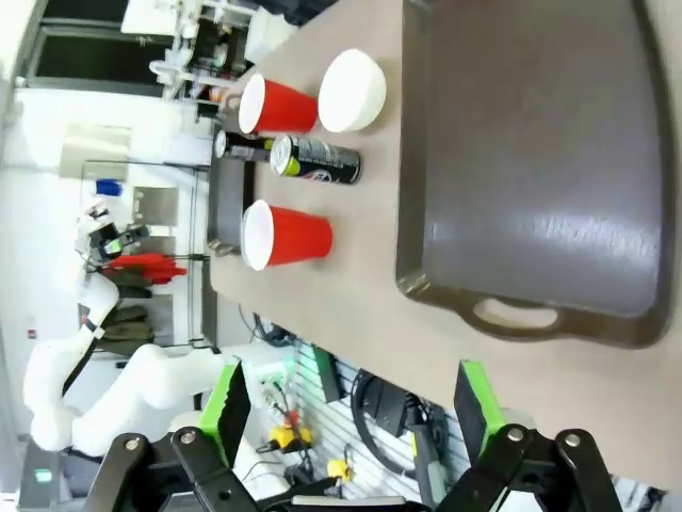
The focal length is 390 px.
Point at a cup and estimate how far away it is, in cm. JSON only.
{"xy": [278, 235], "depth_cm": 50.7}
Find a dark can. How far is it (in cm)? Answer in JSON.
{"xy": [230, 144], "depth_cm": 64.6}
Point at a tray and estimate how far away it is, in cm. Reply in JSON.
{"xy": [538, 171], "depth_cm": 30.4}
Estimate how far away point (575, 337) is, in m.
0.26
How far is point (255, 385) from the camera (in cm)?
95.6
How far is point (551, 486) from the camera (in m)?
0.08
